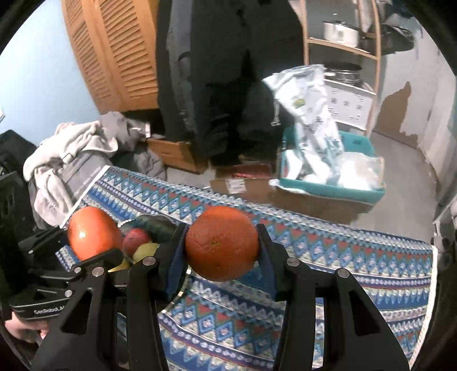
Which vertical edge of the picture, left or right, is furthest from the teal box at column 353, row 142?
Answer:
left
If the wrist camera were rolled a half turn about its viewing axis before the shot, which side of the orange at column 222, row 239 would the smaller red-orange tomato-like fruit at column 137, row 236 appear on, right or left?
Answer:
right
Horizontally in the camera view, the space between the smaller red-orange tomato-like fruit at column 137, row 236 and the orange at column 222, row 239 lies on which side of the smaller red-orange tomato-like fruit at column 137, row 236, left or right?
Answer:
right
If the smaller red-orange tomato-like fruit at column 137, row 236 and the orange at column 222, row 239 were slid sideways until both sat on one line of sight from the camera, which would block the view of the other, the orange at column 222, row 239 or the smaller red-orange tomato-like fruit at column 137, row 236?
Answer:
the orange
